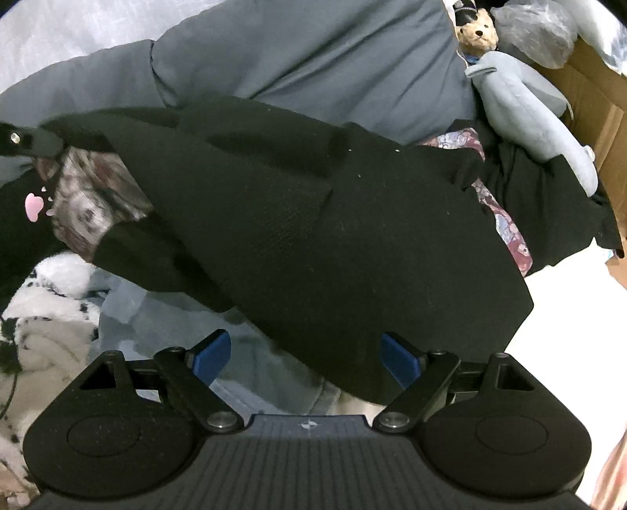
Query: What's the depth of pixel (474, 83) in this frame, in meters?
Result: 0.302 m.
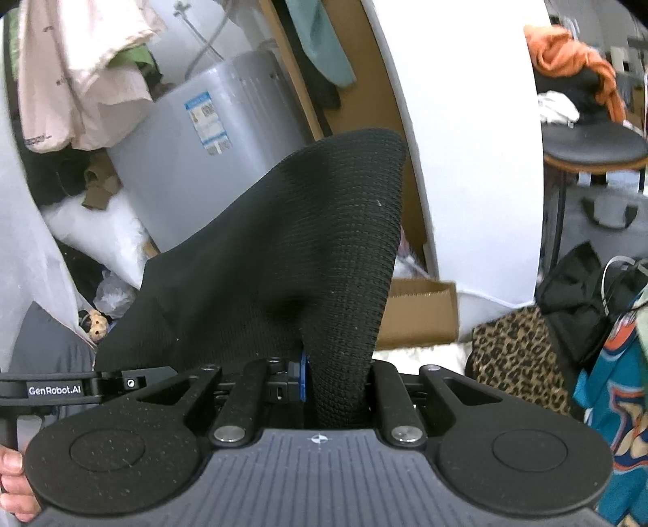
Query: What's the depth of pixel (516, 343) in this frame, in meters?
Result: 0.522 m.
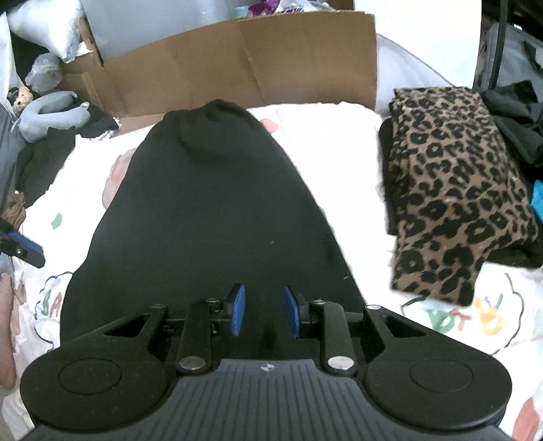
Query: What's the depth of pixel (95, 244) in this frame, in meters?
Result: 0.303 m.
